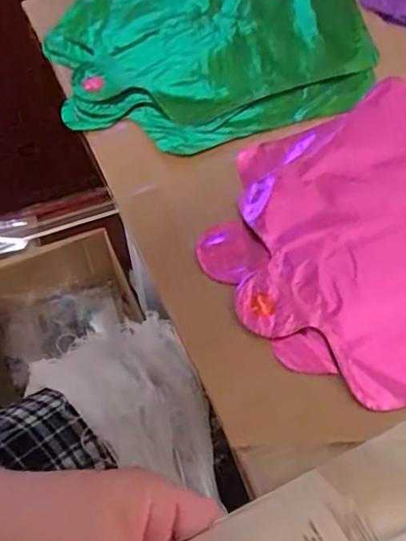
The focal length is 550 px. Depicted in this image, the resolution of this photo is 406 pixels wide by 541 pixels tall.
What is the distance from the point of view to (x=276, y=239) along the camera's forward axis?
34.3cm

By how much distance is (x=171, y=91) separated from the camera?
42.3 centimetres

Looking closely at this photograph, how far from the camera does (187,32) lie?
1.486 feet

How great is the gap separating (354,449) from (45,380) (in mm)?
354

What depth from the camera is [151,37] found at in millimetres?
450

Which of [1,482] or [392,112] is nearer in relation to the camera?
[1,482]

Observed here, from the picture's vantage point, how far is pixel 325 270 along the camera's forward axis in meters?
0.33

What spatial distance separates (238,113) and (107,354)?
271mm

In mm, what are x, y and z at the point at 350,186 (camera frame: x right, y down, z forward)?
(97, -55, 369)

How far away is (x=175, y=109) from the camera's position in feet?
1.34

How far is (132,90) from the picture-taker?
1.351 feet

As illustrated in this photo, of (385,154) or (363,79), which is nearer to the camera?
(385,154)

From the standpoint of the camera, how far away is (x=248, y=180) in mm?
371

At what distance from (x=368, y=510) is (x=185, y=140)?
0.850 ft

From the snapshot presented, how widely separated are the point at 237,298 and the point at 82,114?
18.0 centimetres

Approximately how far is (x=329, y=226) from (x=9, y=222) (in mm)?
998

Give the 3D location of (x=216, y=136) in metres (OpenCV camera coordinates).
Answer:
(0.009, -0.093, 0.394)

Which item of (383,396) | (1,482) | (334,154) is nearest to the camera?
(1,482)

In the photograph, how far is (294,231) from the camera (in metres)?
0.35

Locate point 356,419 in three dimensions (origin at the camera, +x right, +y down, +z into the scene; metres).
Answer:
(0.081, 0.079, 0.288)

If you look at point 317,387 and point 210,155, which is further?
point 210,155

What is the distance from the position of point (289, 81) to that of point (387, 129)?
81 mm

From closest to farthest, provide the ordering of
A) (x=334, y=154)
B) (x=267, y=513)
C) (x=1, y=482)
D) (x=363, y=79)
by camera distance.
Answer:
1. (x=1, y=482)
2. (x=267, y=513)
3. (x=334, y=154)
4. (x=363, y=79)
